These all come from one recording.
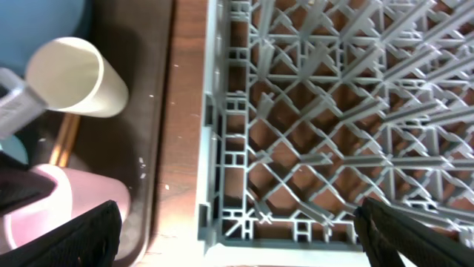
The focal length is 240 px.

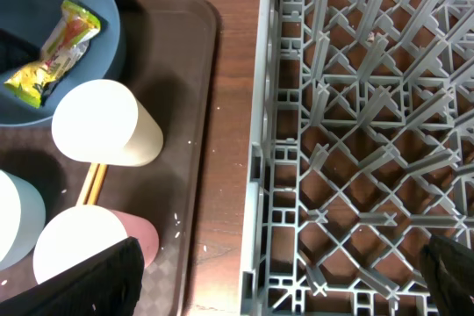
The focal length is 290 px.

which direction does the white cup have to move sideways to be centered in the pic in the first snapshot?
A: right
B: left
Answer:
A
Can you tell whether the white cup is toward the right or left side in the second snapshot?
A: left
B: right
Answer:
A
